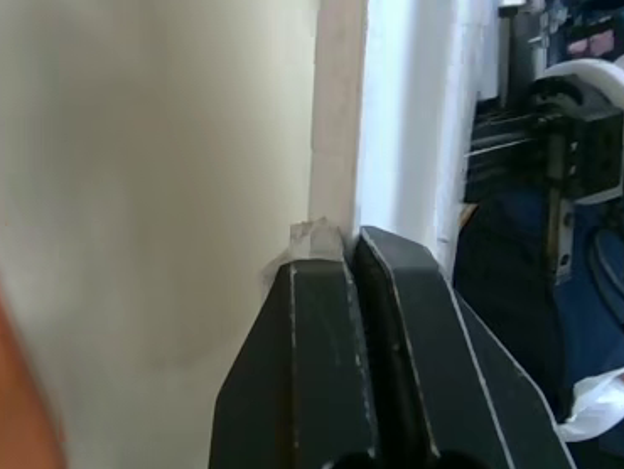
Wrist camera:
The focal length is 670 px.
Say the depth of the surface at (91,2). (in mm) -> The camera is 114 millimetres from the surface at (91,2).
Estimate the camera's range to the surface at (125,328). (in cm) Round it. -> Depth: 13 centimetres.
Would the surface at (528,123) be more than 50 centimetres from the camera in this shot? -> No.
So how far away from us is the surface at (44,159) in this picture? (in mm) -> Somewhere near 107 millimetres.
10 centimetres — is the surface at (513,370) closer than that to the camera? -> Yes.
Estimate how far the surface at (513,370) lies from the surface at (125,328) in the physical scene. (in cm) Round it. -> Somewhere around 8 centimetres.
